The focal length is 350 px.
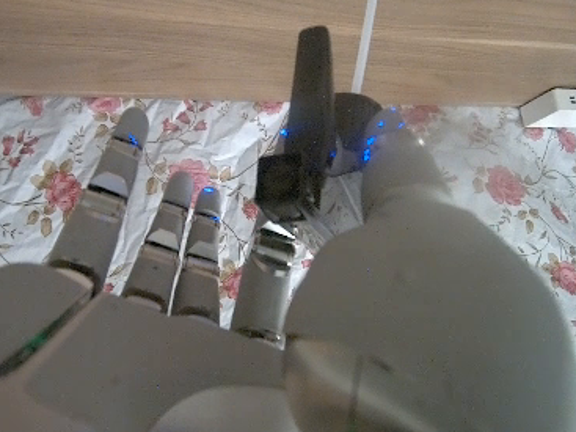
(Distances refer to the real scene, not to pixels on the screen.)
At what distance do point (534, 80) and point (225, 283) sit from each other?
672 millimetres

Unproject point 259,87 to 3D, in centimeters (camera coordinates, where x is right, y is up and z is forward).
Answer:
(-5.2, 19.8, 59.7)

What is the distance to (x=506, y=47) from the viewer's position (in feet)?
2.036

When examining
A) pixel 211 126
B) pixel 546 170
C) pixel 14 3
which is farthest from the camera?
pixel 546 170

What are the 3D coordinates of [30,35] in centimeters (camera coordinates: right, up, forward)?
(-32.2, 20.8, 40.8)

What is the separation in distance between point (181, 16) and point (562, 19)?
0.542 m

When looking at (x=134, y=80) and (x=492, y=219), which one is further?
(x=492, y=219)

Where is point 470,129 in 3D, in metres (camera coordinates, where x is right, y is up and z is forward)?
(0.353, 0.156, 0.764)

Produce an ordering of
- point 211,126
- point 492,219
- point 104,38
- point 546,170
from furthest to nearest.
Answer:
point 546,170, point 492,219, point 211,126, point 104,38

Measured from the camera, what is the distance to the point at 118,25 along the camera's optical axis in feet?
1.387

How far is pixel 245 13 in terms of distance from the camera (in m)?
0.445

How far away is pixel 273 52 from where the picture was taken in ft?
1.723

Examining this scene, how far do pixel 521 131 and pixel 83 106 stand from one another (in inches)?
34.10

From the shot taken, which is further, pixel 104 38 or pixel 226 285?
pixel 226 285

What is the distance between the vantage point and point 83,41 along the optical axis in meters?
0.435

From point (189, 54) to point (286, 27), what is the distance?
0.138 meters

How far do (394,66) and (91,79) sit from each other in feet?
1.564

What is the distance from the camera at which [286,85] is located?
607mm

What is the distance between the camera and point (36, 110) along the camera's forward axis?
518 millimetres

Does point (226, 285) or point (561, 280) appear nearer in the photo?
point (226, 285)

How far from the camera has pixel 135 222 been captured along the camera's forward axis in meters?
0.525

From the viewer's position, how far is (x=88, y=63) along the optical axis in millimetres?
470

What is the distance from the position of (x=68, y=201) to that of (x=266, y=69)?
1.182ft
